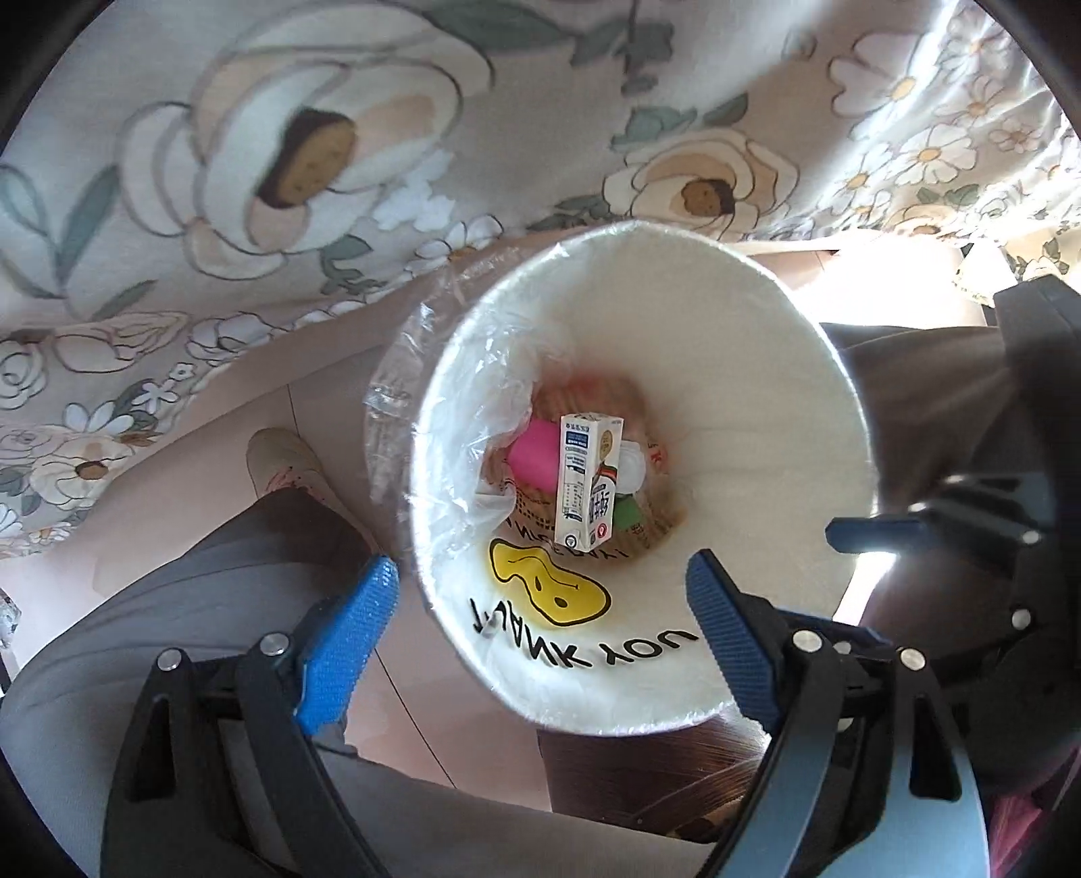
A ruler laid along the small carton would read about 12.1 cm.
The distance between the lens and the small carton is 33.7 cm.
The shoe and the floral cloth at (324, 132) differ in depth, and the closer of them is the floral cloth.
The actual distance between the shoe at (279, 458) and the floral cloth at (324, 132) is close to 42.2 cm.
